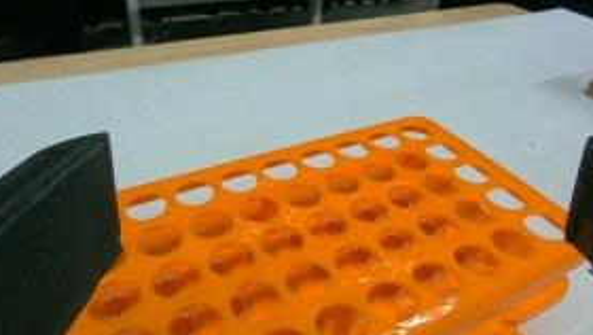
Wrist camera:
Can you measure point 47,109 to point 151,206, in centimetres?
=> Close to 19.2 centimetres.
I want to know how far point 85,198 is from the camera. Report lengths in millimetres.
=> Looks like 77 millimetres.
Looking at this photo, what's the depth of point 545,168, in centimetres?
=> Its depth is about 33.5 centimetres.
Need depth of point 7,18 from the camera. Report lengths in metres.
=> That's 1.656 metres.
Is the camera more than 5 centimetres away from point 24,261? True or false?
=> true
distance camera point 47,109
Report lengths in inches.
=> 14.0 inches from the camera.
